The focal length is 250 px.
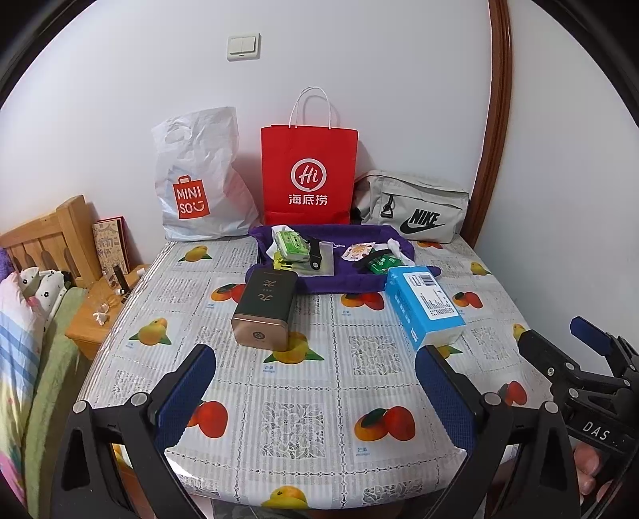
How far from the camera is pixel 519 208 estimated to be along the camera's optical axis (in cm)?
55.0

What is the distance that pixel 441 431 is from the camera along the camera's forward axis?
0.256m

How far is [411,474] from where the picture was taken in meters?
0.213

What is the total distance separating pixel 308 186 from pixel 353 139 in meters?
0.161

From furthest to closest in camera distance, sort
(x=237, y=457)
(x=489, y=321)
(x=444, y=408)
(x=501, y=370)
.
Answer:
(x=489, y=321)
(x=501, y=370)
(x=237, y=457)
(x=444, y=408)

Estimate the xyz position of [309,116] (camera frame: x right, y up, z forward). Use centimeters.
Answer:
(-1.6, 44.3, 57.1)

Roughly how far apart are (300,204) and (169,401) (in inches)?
23.19

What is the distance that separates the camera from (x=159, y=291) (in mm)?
435

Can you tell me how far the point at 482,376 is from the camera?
0.321 metres

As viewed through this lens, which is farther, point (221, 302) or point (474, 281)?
point (474, 281)

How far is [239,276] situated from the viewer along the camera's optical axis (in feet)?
1.604

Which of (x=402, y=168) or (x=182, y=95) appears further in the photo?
(x=402, y=168)

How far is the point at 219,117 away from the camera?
0.404 meters

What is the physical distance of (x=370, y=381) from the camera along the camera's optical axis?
0.325m

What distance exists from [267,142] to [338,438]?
23.30 inches

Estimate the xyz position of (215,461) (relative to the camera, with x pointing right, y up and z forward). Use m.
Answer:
(-0.120, -0.222, 0.217)

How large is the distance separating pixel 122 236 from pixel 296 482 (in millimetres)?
917

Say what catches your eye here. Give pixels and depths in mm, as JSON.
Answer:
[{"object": "white shopping bag", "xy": [200, 180], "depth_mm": 462}, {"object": "green wrapper", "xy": [382, 264], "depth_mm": 500}, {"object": "table", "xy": [248, 383], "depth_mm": 311}, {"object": "red paper bag", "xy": [308, 176], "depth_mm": 562}, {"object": "purple cloth", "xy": [336, 280], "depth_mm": 450}, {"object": "green packet", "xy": [294, 244], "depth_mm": 473}]
